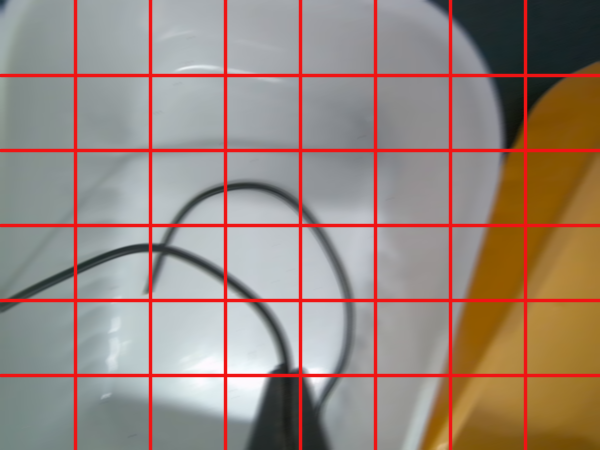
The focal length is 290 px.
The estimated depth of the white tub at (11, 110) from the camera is 0.09 m.
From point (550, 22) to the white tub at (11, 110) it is 0.23 m.
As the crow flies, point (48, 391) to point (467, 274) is 0.18 m.
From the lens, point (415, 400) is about 0.11 m away.
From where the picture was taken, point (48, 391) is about 0.13 m away.
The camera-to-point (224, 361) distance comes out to 0.17 m.
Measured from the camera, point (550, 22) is 0.15 m away.
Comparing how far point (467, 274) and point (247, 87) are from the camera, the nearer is point (467, 274).
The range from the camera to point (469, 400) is 0.10 m.
